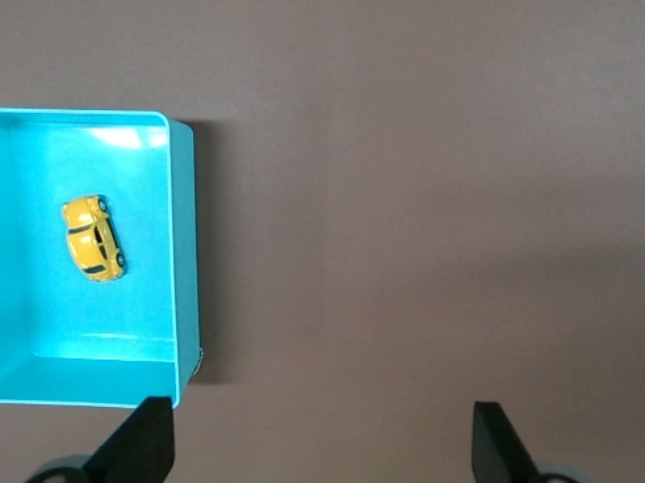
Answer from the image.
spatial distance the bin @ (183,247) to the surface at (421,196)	28.2 centimeters.
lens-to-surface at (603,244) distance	59.8 centimeters.
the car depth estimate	61.4 centimeters.
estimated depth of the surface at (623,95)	56.5 centimeters.
